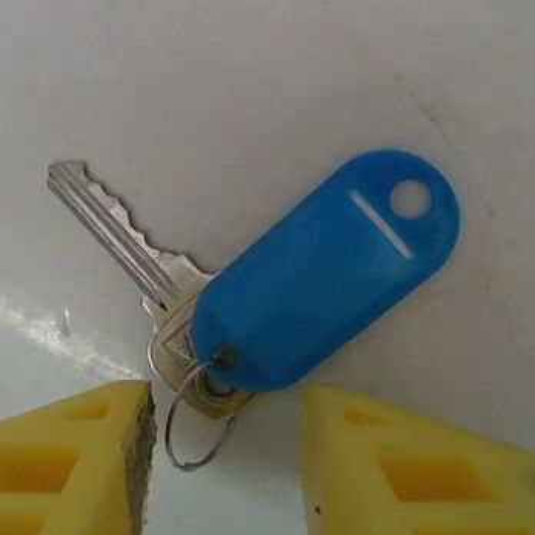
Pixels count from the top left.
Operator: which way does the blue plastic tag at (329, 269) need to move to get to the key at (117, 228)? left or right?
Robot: left
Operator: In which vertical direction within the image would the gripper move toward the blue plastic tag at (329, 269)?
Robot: up
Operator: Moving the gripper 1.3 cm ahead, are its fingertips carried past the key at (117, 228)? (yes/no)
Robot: no
